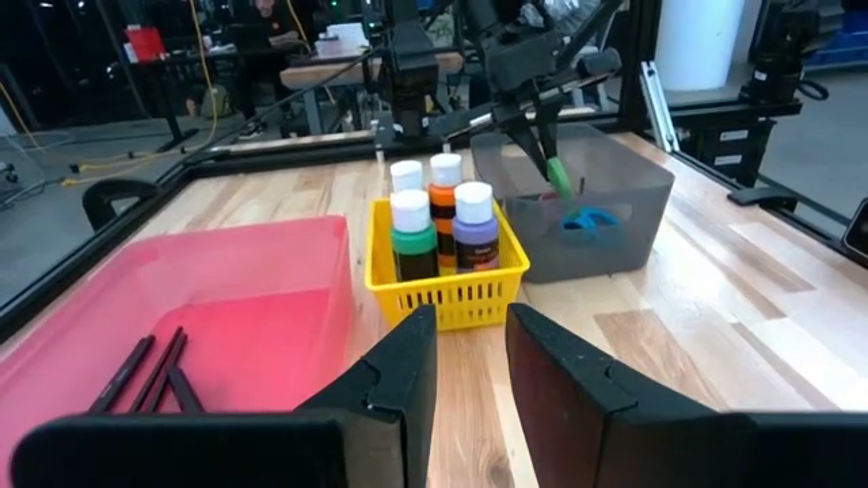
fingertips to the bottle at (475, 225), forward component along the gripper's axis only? 20.2 centimetres
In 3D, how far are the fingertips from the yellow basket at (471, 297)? 20.5 centimetres
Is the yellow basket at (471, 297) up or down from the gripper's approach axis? down
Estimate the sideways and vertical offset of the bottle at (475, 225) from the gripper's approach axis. right 1.6 centimetres, down 3.6 centimetres
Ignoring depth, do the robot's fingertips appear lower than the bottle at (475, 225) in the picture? yes
